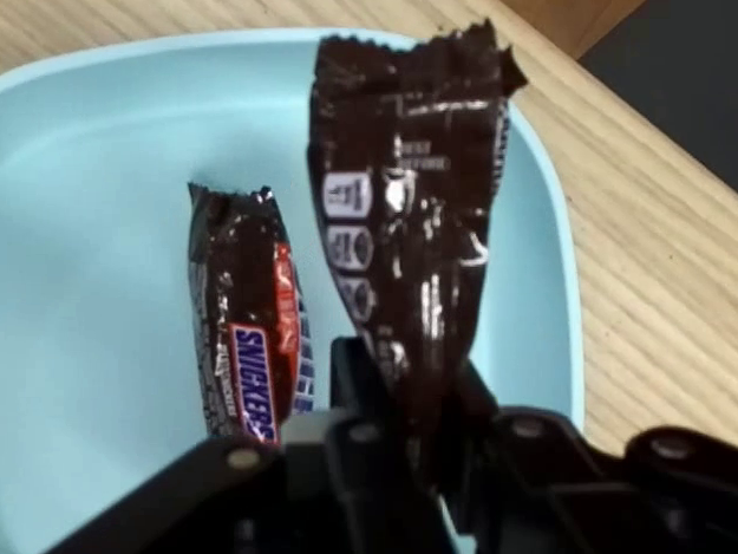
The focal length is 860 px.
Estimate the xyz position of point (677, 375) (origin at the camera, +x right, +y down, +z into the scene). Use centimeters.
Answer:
(9.7, 3.2, 29.2)

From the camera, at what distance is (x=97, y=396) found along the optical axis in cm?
24.1

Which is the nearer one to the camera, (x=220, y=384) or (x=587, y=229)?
(x=220, y=384)

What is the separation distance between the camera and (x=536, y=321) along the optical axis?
0.256m

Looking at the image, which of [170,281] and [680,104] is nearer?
[170,281]

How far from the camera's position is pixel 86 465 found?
24.3cm

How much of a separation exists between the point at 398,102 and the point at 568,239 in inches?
4.63

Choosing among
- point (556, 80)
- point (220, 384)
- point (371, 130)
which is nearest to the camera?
point (371, 130)

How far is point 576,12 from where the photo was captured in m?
1.063

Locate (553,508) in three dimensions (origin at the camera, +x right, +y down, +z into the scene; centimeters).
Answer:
(2.1, 2.7, 10.5)

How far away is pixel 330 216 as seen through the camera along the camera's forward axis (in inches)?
5.46

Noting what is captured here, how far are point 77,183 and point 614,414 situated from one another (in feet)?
0.597

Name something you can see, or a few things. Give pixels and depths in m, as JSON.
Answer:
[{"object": "brown packet", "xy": [404, 217], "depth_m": 0.138}, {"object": "Snickers", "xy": [245, 337], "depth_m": 0.218}, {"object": "tray", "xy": [57, 301], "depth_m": 0.234}]

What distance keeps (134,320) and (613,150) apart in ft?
0.502

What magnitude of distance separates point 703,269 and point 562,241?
72mm

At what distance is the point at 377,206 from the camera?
13.8 centimetres

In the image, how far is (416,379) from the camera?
0.142 m

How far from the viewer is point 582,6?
1065 millimetres
